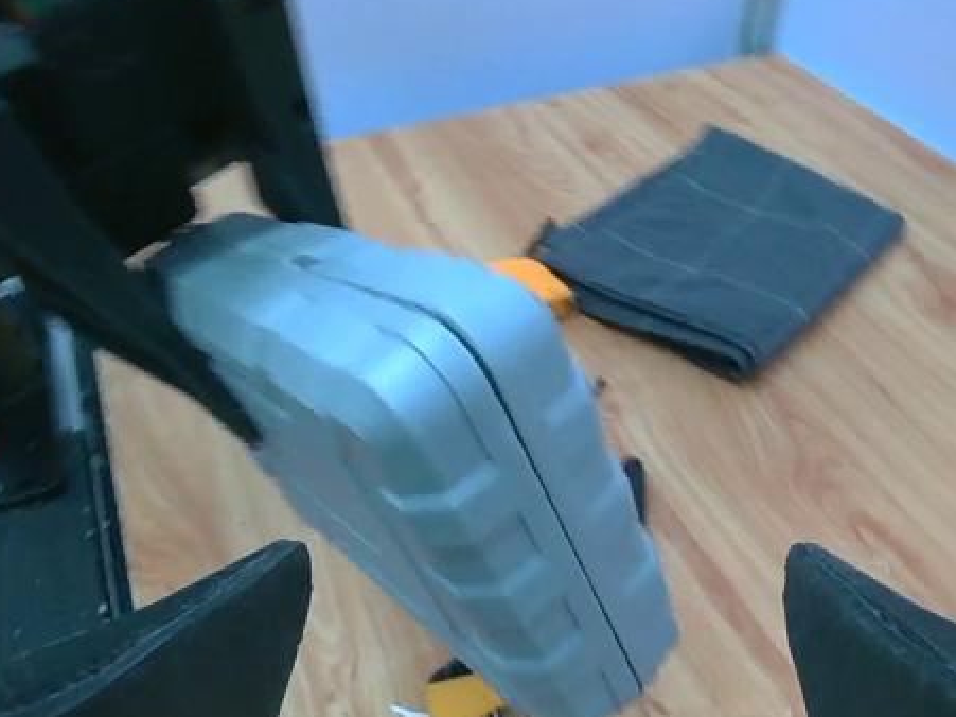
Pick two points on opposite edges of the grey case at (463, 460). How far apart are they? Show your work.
True size ≈ 16.5 cm
Edge pixels: (273, 220), (644, 690)
Size in the image = √((644 − 273)² + (690 − 220)²) = 599 px
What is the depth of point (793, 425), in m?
0.498
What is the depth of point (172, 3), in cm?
20.6
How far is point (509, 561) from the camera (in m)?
0.167
